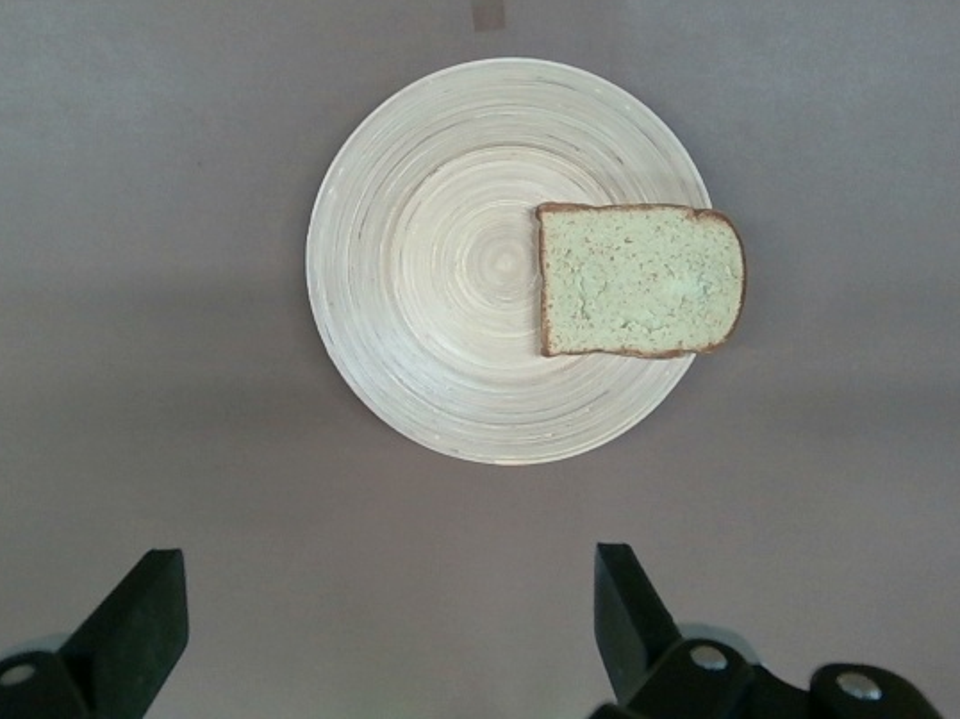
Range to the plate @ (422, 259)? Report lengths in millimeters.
Roughly 542 mm
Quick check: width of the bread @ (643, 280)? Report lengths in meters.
Roughly 0.140 m
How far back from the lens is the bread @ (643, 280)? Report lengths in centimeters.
Roughly 49.7 cm
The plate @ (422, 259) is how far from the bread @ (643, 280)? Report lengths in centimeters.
Roughly 16.7 cm
